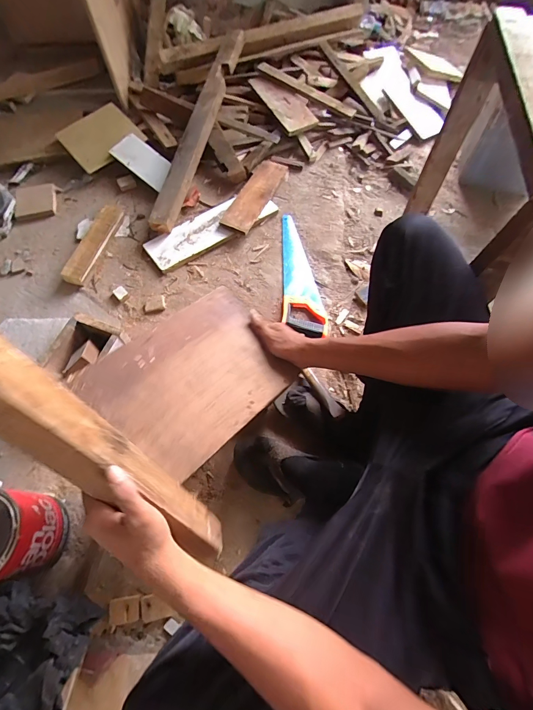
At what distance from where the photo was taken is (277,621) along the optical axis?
34.8 centimetres

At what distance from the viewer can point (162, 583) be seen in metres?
0.339

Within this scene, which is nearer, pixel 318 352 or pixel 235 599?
pixel 235 599

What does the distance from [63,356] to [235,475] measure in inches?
18.17

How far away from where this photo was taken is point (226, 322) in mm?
618

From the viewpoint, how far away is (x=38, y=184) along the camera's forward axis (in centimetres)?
111.7

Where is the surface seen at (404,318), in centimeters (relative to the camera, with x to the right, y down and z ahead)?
(26.0, -7.0, 64.7)

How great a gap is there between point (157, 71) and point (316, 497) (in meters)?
1.513

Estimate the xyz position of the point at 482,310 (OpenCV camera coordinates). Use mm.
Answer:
(376, -78, 598)

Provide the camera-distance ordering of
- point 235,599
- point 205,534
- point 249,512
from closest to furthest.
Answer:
point 235,599 → point 205,534 → point 249,512

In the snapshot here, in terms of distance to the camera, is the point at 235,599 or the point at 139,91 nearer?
the point at 235,599

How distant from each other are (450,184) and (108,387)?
4.197 ft

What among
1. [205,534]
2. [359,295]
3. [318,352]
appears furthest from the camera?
[359,295]

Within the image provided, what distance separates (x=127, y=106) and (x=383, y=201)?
96.5cm

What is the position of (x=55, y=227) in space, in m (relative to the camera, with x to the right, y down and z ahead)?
(-0.643, -0.389, 1.049)

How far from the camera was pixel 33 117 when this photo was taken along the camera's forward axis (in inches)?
46.95

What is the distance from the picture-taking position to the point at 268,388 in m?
0.584

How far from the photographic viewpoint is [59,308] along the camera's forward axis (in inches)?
36.16

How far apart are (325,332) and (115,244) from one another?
666 mm

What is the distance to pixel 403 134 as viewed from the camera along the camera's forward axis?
1.219 meters

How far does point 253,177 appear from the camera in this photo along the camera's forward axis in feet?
3.557

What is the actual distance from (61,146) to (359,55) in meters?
1.163
